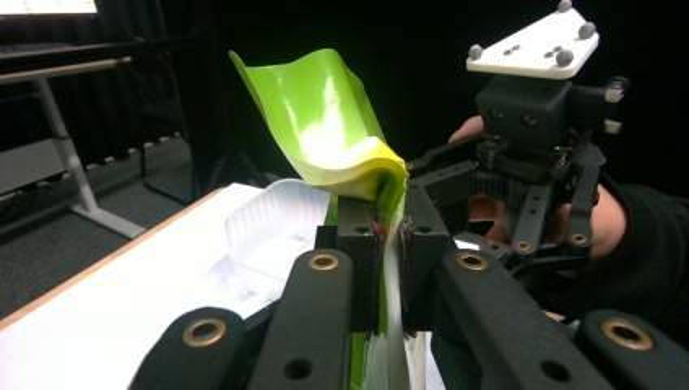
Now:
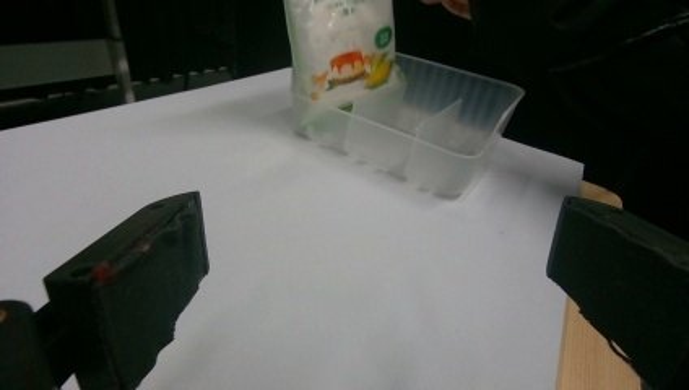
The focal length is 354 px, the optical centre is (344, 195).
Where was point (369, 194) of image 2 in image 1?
hidden
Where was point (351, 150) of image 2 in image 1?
hidden
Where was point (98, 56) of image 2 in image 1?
[47, 156]
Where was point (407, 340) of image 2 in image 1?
out of view
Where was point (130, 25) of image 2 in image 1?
[77, 112]
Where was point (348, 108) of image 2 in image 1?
hidden
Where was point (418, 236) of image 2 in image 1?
out of view
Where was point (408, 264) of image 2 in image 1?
out of view
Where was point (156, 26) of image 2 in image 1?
[104, 108]
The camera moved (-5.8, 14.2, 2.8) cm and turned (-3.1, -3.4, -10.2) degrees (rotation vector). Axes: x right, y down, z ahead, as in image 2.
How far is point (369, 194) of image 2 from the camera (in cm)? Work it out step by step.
Same point in image 1: hidden, so can't triangulate
Estimated depth: about 33.8 cm
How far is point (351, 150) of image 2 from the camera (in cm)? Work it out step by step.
Same point in image 1: hidden, so can't triangulate
Estimated depth: about 38.8 cm
